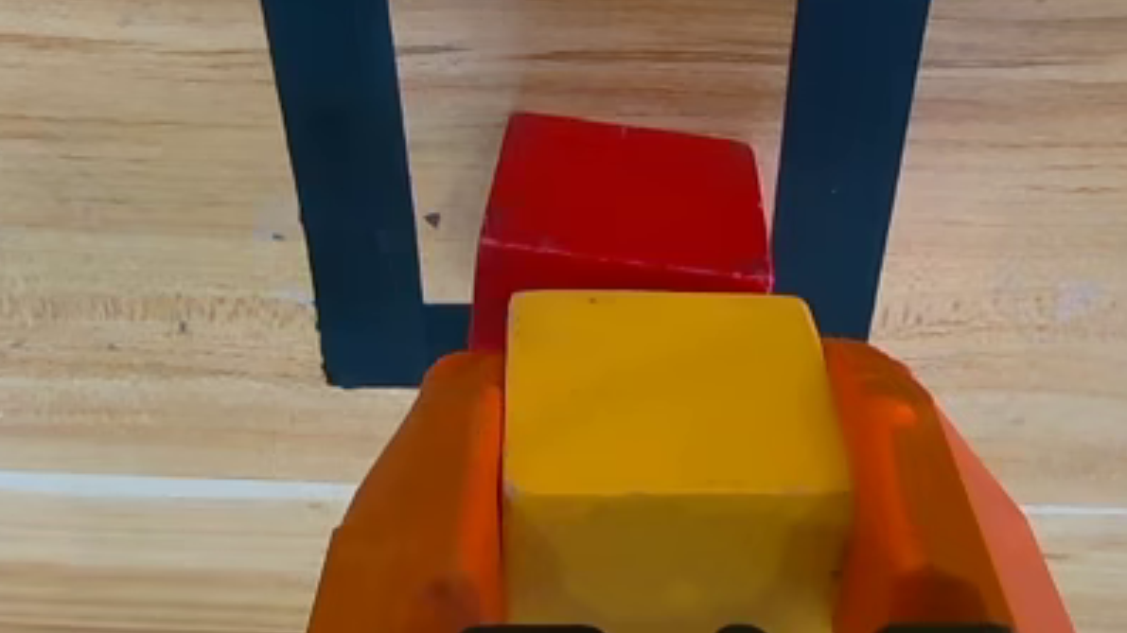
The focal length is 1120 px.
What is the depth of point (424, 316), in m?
0.205
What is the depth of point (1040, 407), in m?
0.213
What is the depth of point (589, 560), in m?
0.124
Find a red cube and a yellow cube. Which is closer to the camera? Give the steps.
Red cube: pixel (600, 205), depth ≈ 15.9 cm
Yellow cube: pixel (677, 466), depth ≈ 12.2 cm
Depths: 12.2 < 15.9
Closer: yellow cube
